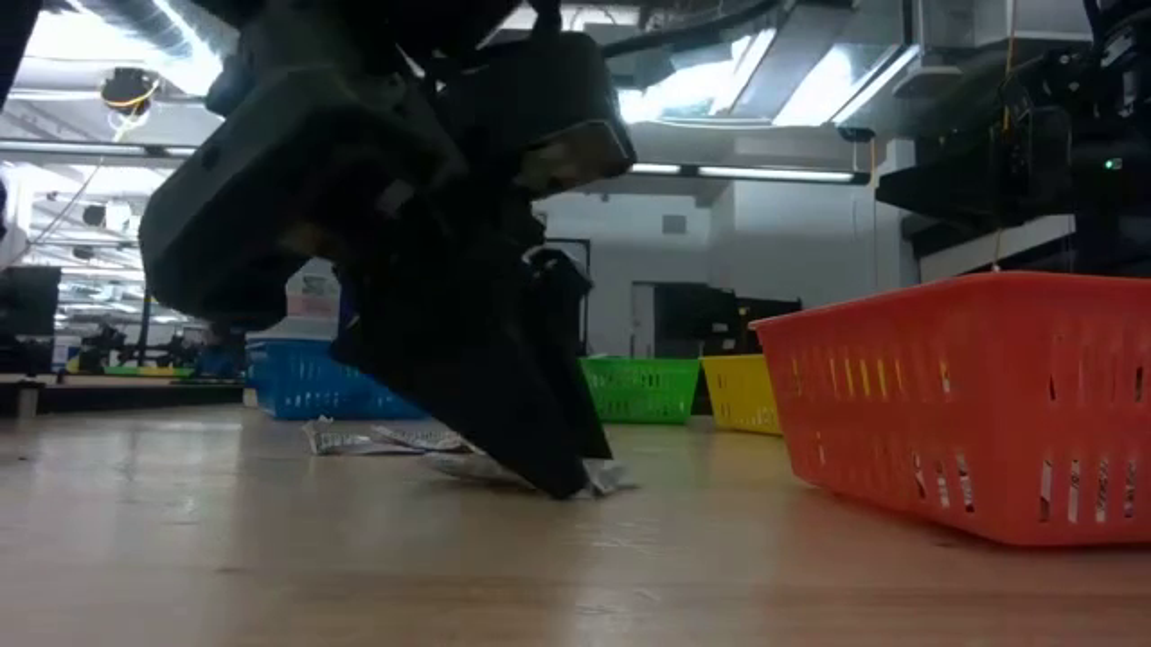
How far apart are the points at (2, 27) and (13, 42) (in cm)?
0.9
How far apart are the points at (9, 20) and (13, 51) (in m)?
0.018
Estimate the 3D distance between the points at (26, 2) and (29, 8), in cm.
0.3
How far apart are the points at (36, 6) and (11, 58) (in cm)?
3.6
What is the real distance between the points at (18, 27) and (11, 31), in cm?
0.5
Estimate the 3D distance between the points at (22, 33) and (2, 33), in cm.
1.0
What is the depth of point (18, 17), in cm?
36.4
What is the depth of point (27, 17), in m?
0.367
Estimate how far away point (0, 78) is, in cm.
36.8
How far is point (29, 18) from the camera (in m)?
0.368
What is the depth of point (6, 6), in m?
0.357
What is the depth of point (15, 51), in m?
0.369
